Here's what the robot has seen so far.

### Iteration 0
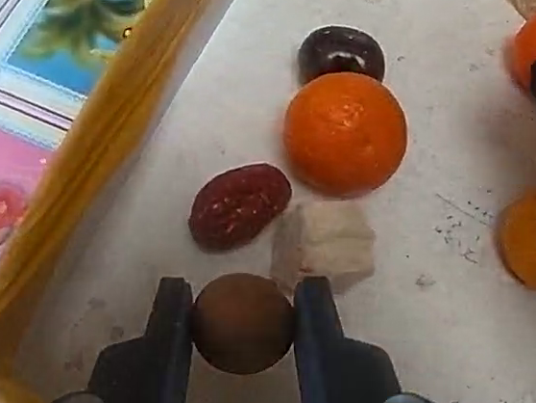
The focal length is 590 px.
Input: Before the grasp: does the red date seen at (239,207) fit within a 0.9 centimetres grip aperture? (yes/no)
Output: no
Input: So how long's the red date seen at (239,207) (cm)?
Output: 3.0 centimetres

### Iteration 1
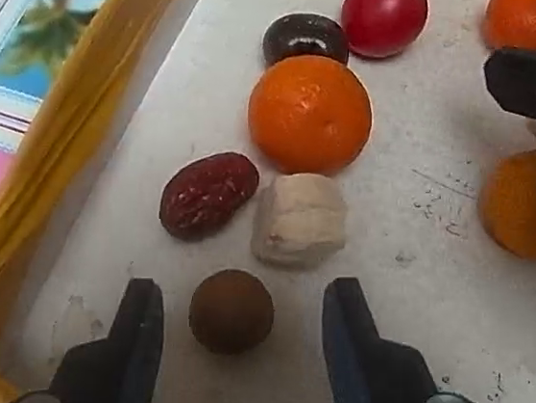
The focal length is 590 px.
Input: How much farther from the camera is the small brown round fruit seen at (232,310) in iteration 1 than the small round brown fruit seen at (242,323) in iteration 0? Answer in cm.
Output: 2.7 centimetres
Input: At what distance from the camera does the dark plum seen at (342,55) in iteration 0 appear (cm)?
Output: 18.2 centimetres
